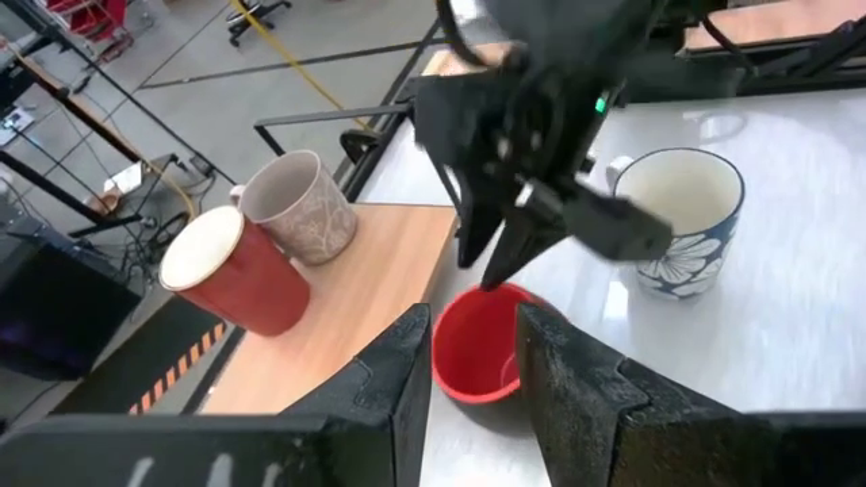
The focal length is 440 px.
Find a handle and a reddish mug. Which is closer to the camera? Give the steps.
Handle: at (236, 191), depth ≈ 49.0 cm
Reddish mug: at (226, 269), depth ≈ 37.8 cm
Depths: 37.8 < 49.0
Answer: reddish mug
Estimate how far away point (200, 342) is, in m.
1.805
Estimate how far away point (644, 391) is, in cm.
6.2
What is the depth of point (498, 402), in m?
0.288
